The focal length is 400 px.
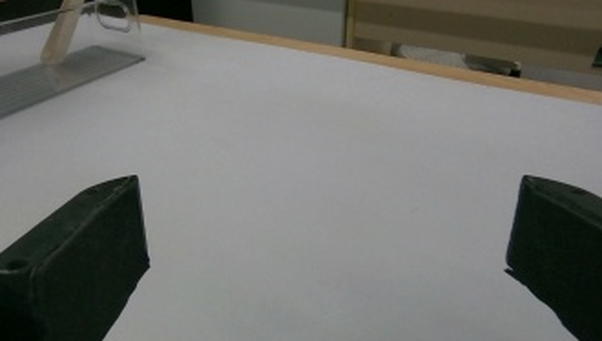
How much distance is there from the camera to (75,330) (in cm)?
6.7

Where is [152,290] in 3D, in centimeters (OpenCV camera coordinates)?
(-7.3, 5.9, 19.4)

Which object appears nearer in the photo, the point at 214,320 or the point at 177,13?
the point at 214,320

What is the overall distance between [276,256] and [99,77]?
31.2 cm

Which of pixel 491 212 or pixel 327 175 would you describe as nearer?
pixel 491 212

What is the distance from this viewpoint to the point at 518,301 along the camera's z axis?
190 millimetres

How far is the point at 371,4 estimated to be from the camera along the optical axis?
145.1 cm

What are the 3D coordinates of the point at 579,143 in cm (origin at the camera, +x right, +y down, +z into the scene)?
(21.3, -2.1, 30.7)

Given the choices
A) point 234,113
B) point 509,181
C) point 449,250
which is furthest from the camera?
point 234,113

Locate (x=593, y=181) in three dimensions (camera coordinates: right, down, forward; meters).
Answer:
(0.195, 0.007, 0.267)

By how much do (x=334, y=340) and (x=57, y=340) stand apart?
0.133 meters

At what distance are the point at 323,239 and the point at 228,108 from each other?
176 millimetres

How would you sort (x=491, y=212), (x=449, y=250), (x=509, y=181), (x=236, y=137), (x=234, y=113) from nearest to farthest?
1. (x=449, y=250)
2. (x=491, y=212)
3. (x=509, y=181)
4. (x=236, y=137)
5. (x=234, y=113)

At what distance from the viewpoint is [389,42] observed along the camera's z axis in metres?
1.510

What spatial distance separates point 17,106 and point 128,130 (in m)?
0.119

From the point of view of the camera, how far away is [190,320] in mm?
181

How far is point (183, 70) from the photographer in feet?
1.392

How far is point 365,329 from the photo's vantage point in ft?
0.585

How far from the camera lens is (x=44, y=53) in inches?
15.11

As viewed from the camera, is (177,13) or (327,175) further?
(177,13)

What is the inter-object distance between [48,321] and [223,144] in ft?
0.808

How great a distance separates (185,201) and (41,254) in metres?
0.189

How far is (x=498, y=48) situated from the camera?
1.333m
